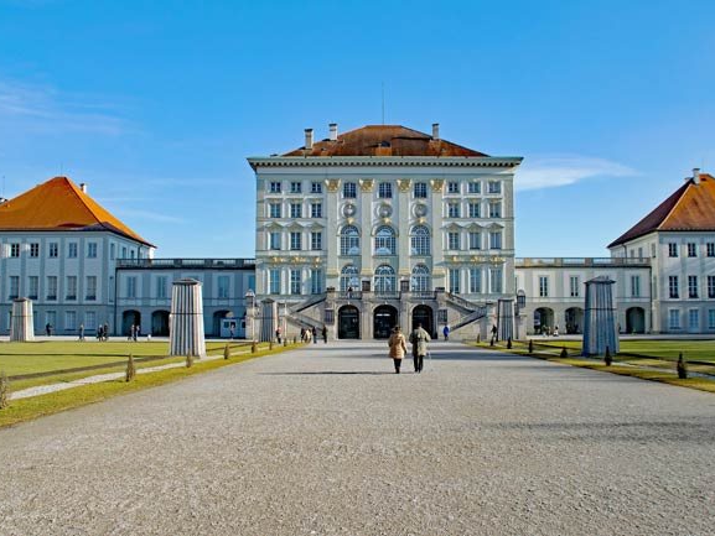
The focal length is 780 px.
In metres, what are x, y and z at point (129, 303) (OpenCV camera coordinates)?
(-19.99, 3.15, 69.56)

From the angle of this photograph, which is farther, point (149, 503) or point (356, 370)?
point (356, 370)

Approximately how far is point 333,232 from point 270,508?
199 ft

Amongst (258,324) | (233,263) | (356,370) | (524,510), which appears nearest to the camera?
(524,510)

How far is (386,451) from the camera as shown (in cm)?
923

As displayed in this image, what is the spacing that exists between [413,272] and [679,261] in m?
23.1

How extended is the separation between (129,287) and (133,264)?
2.11 meters

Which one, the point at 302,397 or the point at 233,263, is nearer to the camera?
the point at 302,397

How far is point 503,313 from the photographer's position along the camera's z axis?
160 feet

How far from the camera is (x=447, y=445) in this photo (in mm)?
9656

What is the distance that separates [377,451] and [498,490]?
2358 mm

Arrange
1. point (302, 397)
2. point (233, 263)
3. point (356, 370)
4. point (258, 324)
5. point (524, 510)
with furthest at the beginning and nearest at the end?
point (233, 263)
point (258, 324)
point (356, 370)
point (302, 397)
point (524, 510)

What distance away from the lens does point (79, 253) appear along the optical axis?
69071mm

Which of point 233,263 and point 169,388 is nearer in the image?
point 169,388

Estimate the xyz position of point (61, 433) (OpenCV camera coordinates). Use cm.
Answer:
(-399, 224, 1071)

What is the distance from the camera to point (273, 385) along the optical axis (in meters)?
18.3

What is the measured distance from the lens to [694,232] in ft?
219

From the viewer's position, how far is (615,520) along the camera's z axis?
6.10 metres

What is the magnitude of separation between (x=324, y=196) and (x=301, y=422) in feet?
184

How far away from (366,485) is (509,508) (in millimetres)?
1464

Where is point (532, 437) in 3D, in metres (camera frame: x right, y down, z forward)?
(2.29, 2.22, 10.20)

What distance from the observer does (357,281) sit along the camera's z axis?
218ft

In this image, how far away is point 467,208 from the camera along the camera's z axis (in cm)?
6704
